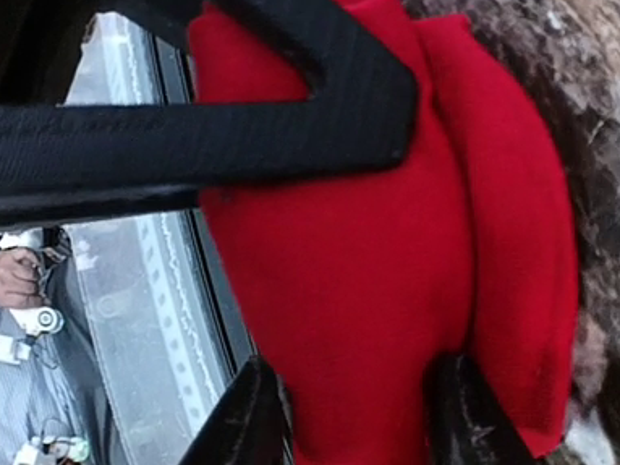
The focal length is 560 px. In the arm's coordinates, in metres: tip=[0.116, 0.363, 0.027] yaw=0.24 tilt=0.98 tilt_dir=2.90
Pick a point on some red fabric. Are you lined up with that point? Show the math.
Red fabric: at (365, 276)
Going straight down, the gripper lands at: (361, 385)
Offset right in the image ≈ 0.005 m
Offset up in the image ≈ 0.021 m
Image right, in the arm's axes = (cos(yaw), sin(yaw)) = (cos(0.24), sin(0.24)) = (0.971, 0.238)
Image up, in the arm's axes = (-sin(yaw), cos(yaw)) = (-0.238, 0.971)
Move = offset right · image right + offset up · image up = 0.005 · (0.971, 0.238) + 0.021 · (-0.238, 0.971) = (0.000, 0.022) m
Goal = tip + move = (0.116, 0.363) + (0.000, 0.022) = (0.116, 0.385) m
Length of the move = √(0.000² + 0.022²) = 0.022 m
Lined up (within 0.02 m)? 0.022 ≥ 0.02, so no
